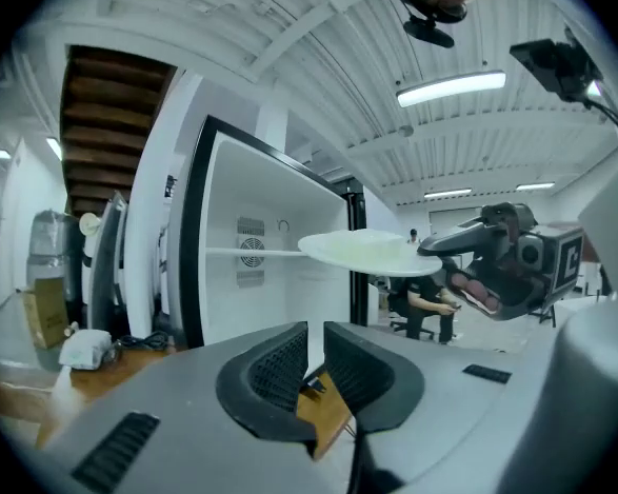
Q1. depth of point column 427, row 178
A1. about 159.7in

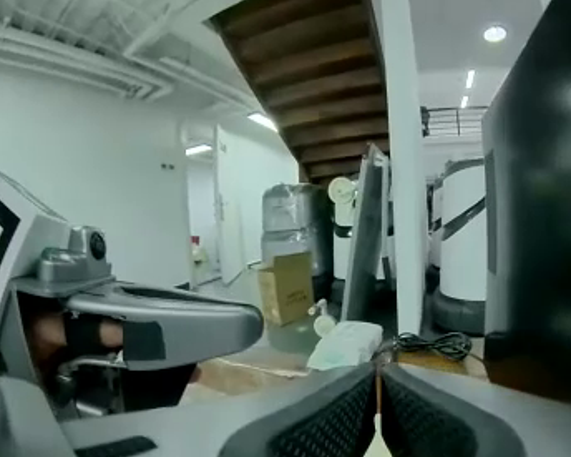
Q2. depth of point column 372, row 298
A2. about 74.4in

